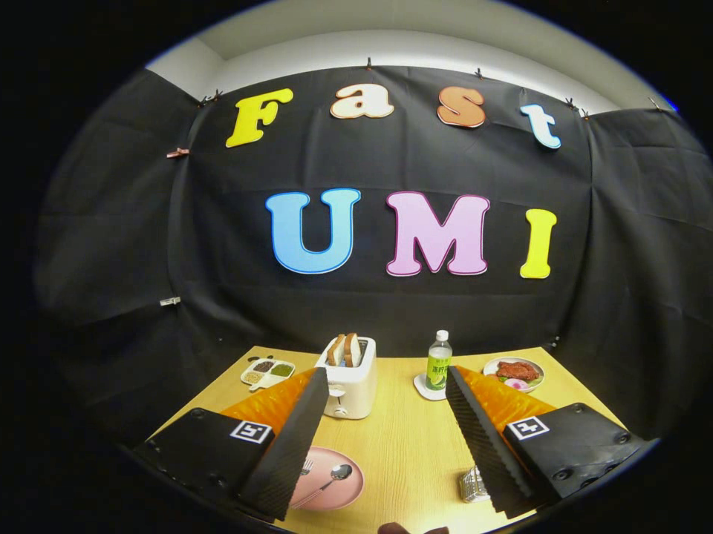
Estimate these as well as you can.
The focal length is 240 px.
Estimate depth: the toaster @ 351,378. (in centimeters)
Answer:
46.6
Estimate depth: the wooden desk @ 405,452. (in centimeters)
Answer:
35.5
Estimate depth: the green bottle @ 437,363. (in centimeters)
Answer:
55.0
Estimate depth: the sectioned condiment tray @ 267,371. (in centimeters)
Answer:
71.0
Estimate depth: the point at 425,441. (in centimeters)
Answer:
38.1
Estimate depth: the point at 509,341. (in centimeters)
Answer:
81.5
